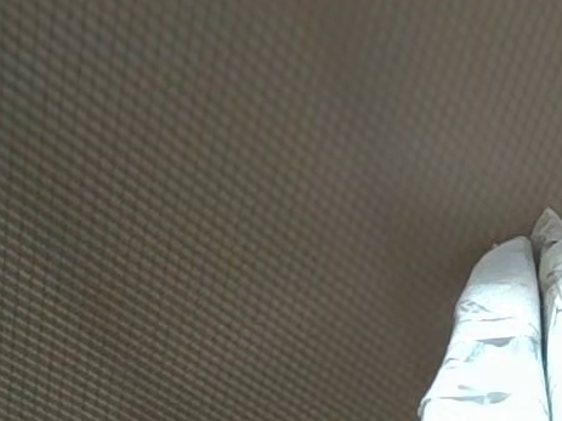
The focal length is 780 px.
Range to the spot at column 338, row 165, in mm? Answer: 173 mm
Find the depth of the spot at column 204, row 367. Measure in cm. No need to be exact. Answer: 19 cm
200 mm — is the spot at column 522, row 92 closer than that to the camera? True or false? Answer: true
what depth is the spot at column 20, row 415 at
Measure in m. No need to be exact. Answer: 0.20 m
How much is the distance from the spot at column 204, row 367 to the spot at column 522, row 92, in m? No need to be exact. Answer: 0.10 m
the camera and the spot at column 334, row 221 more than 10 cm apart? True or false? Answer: true
